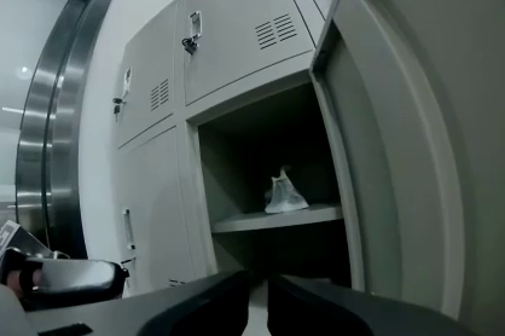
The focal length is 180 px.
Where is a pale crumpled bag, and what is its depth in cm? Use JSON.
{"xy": [285, 195], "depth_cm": 38.1}
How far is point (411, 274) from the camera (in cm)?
11.6
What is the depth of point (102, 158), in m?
0.465
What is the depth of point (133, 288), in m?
0.426
